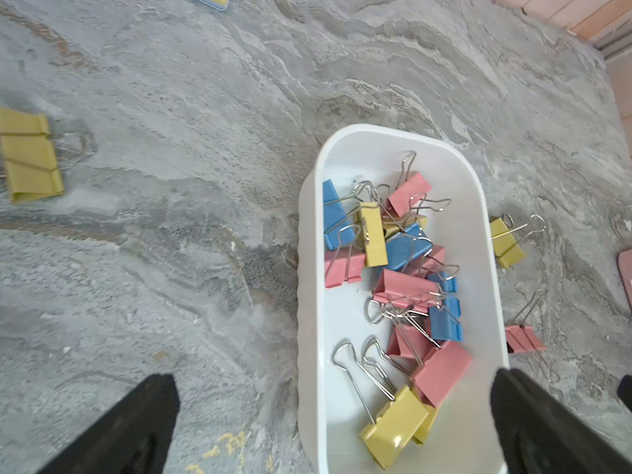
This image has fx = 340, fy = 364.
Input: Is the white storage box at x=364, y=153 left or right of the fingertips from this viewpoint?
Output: right
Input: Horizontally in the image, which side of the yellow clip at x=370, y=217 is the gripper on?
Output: left
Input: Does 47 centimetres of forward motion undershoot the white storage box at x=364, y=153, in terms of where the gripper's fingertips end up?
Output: no
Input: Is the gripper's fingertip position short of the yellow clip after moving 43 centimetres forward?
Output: no
